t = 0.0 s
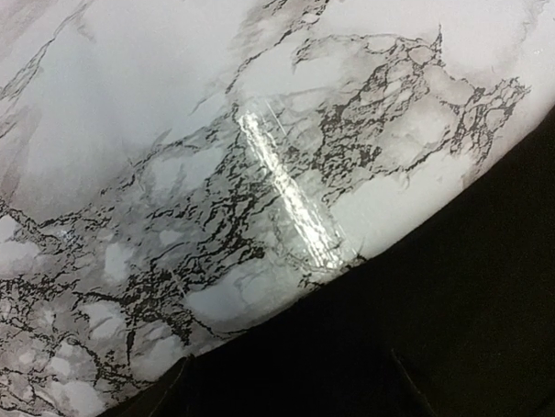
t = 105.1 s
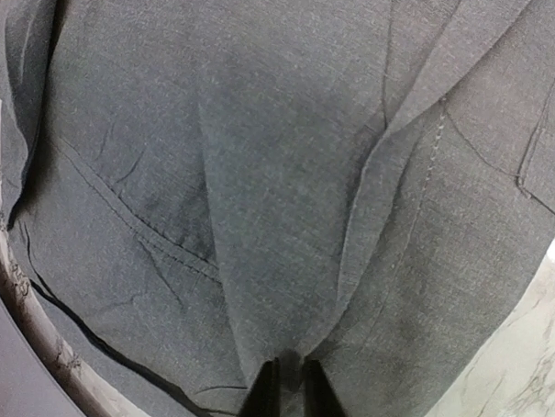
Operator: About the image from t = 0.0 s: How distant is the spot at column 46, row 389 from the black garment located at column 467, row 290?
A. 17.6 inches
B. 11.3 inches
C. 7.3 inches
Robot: C
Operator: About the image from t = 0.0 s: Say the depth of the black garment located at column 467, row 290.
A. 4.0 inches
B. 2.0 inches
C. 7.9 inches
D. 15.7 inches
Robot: A
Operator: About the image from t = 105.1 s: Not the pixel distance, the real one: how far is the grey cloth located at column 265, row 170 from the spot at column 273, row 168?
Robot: 0.1 inches.
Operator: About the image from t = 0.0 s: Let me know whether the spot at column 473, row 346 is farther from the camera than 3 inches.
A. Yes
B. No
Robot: A
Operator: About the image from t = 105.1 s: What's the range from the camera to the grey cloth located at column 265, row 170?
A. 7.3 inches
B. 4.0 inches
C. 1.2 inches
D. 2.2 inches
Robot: B
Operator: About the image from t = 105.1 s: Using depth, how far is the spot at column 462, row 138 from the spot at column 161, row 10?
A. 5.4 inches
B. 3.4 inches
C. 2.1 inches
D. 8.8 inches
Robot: A
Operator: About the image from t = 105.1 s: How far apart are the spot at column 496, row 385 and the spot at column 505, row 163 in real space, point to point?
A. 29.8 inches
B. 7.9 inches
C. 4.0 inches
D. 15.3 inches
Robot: C
